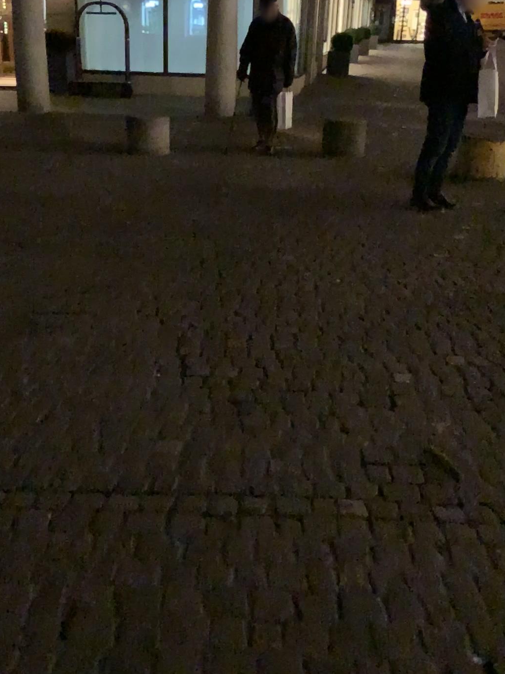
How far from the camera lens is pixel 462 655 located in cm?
171

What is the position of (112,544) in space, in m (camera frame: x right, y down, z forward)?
(-0.36, 0.54, 2.01)

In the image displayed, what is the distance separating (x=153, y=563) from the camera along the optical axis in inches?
76.8

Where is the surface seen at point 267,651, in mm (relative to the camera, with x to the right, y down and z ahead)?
(32, 677, 1681)

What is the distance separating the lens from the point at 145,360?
317cm

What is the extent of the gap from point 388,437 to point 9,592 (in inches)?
53.1

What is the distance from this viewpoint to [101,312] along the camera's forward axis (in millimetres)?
3688

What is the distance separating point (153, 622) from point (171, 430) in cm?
93

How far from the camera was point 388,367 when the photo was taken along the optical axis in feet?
10.5

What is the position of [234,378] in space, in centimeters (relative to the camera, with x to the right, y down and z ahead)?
(-7, 16, 304)

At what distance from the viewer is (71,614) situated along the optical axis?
1.77m

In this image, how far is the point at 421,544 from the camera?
2082 mm

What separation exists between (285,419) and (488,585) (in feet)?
3.23

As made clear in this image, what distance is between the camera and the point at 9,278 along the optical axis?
13.5ft

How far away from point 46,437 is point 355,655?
4.20ft

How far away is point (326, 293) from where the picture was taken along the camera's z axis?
13.4ft
